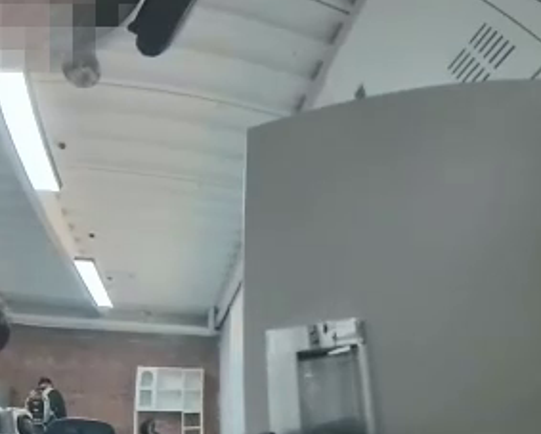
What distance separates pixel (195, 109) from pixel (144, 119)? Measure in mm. 353 millimetres
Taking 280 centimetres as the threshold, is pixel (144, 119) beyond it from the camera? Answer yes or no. no
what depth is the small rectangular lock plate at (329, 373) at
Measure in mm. 105 millimetres
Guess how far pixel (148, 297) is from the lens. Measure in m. 4.007 metres
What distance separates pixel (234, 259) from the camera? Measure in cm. 328.3 centimetres
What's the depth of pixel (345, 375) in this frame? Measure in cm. 10.4 centimetres
